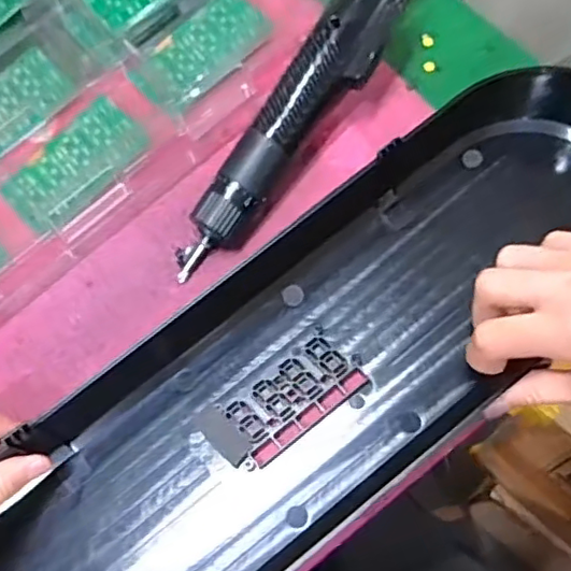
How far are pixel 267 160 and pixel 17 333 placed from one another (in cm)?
18.2

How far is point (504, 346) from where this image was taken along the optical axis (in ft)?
0.996

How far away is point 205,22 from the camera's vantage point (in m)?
0.465

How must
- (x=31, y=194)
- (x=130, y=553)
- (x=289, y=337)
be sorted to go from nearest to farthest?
(x=130, y=553) → (x=289, y=337) → (x=31, y=194)

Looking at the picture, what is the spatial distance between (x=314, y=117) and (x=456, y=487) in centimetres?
86.3

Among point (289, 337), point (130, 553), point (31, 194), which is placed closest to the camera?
point (130, 553)

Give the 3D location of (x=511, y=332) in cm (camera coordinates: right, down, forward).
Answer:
(10.7, 2.4, 30.3)

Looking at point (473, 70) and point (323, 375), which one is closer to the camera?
point (323, 375)

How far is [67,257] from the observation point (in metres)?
0.406

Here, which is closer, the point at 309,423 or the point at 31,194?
the point at 309,423

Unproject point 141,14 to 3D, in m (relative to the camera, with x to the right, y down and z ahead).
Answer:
(-0.095, -0.173, 0.463)

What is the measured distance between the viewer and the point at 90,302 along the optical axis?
396 millimetres

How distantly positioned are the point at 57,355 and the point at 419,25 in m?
0.323

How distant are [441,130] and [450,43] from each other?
0.103 metres

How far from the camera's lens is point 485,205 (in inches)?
15.98

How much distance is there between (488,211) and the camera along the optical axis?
40.6 centimetres

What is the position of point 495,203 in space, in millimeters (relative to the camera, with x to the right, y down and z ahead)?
(128, -46, 405)

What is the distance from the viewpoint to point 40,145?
44.4cm

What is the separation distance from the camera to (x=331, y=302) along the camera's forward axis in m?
0.378

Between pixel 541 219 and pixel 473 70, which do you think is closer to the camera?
pixel 541 219

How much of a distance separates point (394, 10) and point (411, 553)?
1.251 ft

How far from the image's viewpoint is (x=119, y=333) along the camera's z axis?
1.261 ft

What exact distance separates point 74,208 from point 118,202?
3.0 cm
